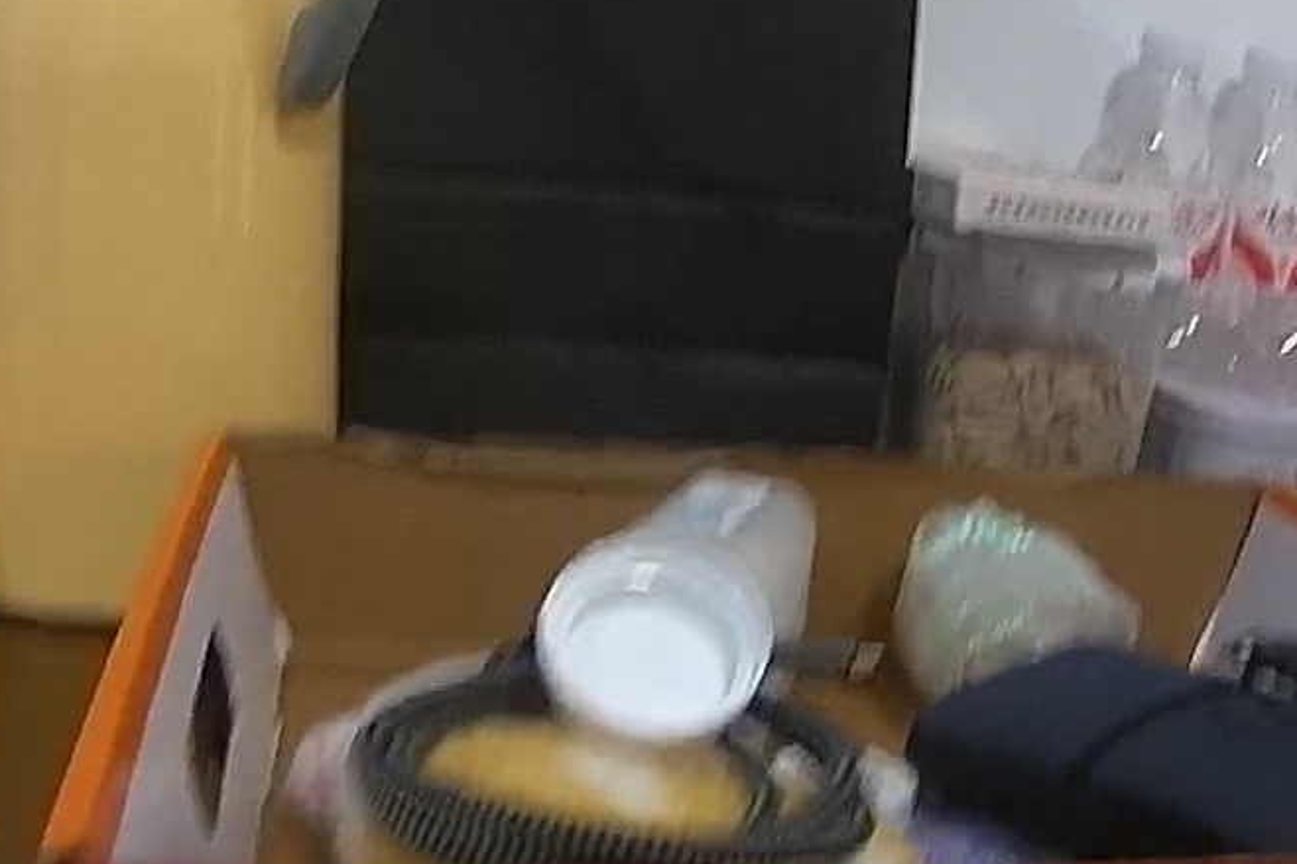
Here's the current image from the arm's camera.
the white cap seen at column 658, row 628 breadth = 4.4 centimeters
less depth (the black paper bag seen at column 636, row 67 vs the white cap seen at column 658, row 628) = the white cap
